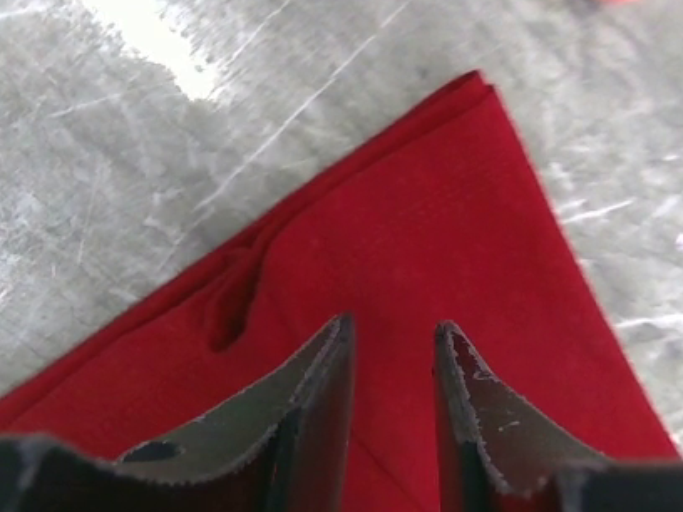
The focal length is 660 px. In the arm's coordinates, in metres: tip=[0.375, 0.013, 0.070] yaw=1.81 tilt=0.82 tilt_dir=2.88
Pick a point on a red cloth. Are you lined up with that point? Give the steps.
Red cloth: at (427, 228)
Where the gripper would land if lowered vertically: (321, 287)
Gap right in the picture ≈ 0.034 m
Gap up in the picture ≈ 0.015 m
Picture right, in the arm's axes = (cos(yaw), sin(yaw)) = (cos(1.81), sin(1.81)) = (-0.237, 0.972)
Picture up, in the arm's axes = (-sin(yaw), cos(yaw)) = (-0.972, -0.237)
Move = gap right × picture right + gap up × picture up = 0.034 × (-0.237, 0.972) + 0.015 × (-0.972, -0.237) = (-0.023, 0.029) m
Goal = tip + move = (0.375, 0.013) + (-0.023, 0.029) = (0.352, 0.042) m
Length of the move = √((-0.023)² + 0.029²) = 0.037 m
Lined up (within 0.02 m)? 0.037 ≥ 0.02, so no
